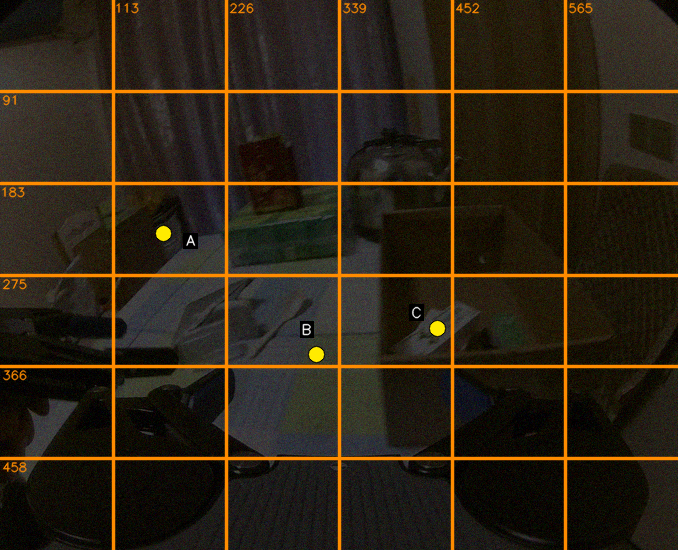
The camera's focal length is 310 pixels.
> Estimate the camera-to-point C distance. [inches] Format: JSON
{"answer_in": 13.9}
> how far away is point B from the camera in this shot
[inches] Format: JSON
{"answer_in": 16.9}
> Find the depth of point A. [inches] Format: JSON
{"answer_in": 59.1}
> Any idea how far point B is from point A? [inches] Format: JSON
{"answer_in": 57.4}
